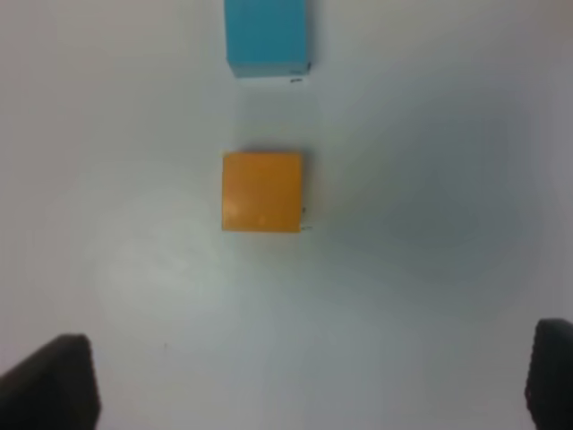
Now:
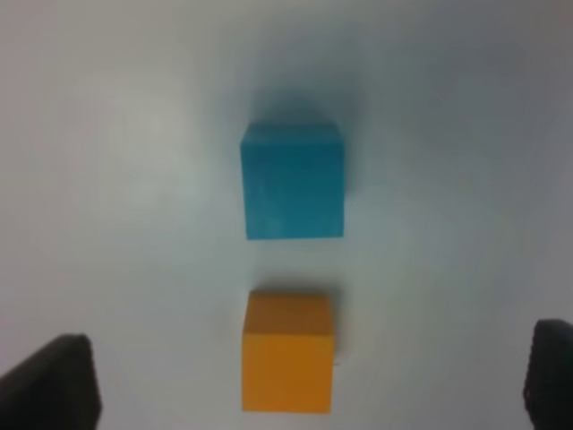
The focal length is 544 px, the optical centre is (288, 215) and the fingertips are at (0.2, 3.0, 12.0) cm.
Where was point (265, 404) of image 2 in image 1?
[241, 222]
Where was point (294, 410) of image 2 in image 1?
[267, 229]
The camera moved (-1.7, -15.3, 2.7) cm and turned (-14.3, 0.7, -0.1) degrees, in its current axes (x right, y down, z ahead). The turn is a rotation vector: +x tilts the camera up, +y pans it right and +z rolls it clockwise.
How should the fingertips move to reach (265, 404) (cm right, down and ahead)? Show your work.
Match in image 1: (241, 222)
Lens distortion: small
Corrected for the turn = (241, 222) rotated by (14.3, -0.7, 0.1) degrees = (233, 84)
Parallax in y = 84 - 404 = -320 px
Pixels from centre = 84 - 215 = -131 px
Depth = (focal length * move down - pixels from centre * move ahead) / parallax = (544 * (-15.3) - (-131) * 2.7) / (-320) = (-8323.2 - (-353.7)) / (-320) = -7969.5 / (-320) = 24.9 cm
Right of the camera = (x - centre x) * depth / focal length = (265 - 288) * 24.9 / 544 = -1.1 cm
Down from the camera = (y - centre y) * depth / focal length = (404 - 215) * 24.9 / 544 = 8.7 cm
From the fingertips = (right, down, depth) - fingertips = (-1.1, 8.7, 24.9) - (0.2, 3.0, 12.0) = (-1.3, 5.7, 12.9) cm
Between the fingers? no
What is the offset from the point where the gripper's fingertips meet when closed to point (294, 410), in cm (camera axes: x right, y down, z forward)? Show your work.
Match in image 1: (267, 229)
Lens distortion: small
Corrected for the turn = (267, 229) rotated by (14.3, -0.7, 0.1) degrees = (260, 91)
Parallax in y = 91 - 410 = -319 px
Pixels from centre = 91 - 215 = -124 px
Depth = (focal length * move down - pixels from centre * move ahead) / parallax = (544 * (-15.3) - (-124) * 2.7) / (-319) = (-8323.2 - (-334.8)) / (-319) = -7988.4 / (-319) = 25.0 cm
Right of the camera = (x - centre x) * depth / focal length = (294 - 288) * 25.0 / 544 = 0.3 cm
Down from the camera = (y - centre y) * depth / focal length = (410 - 215) * 25.0 / 544 = 9.0 cm
From the fingertips = (right, down, depth) - fingertips = (0.3, 9.0, 25.0) - (0.2, 3.0, 12.0) = (0.1, 6.0, 13.0) cm
Between the fingers? no
